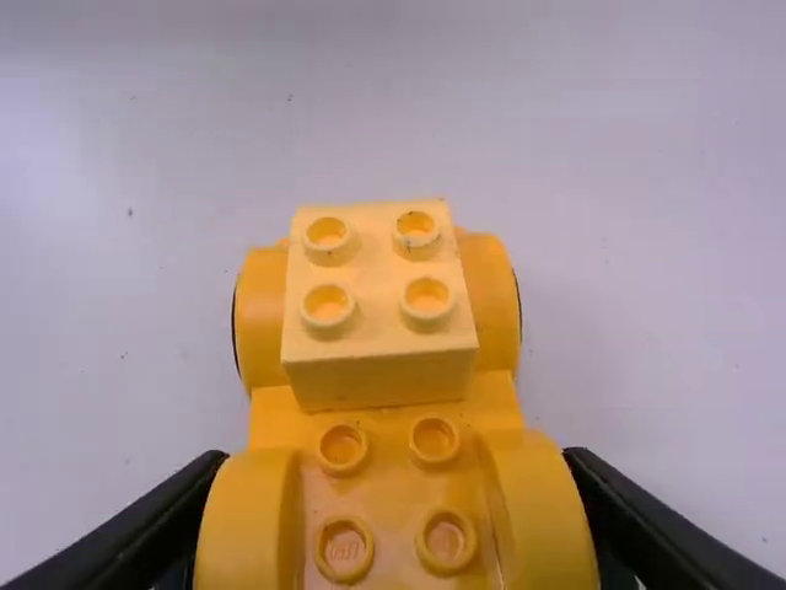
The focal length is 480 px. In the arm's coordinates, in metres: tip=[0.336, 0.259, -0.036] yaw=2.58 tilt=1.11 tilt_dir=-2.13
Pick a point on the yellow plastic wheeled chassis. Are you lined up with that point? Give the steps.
Yellow plastic wheeled chassis: pixel (392, 414)
Spot straight below the gripper: (397, 477)
Gap right in the picture ≈ -0.001 m
Gap up in the picture ≈ 0.005 m
Picture right, in the arm's axes = (cos(yaw), sin(yaw)) = (cos(2.58), sin(2.58)) = (-0.846, 0.533)
Picture up, in the arm's axes = (-sin(yaw), cos(yaw)) = (-0.533, -0.846)
Move = gap right · picture right + gap up · picture up = -0.001 · (-0.846, 0.533) + 0.005 · (-0.533, -0.846) = (-0.002, -0.005) m
Goal = tip + move = (0.336, 0.259) + (-0.002, -0.005) = (0.334, 0.254) m
Distance to move = √((-0.002)² + (-0.005)²) = 0.005 m
Lined up (within 0.02 m)? 0.005 < 0.02, so yes
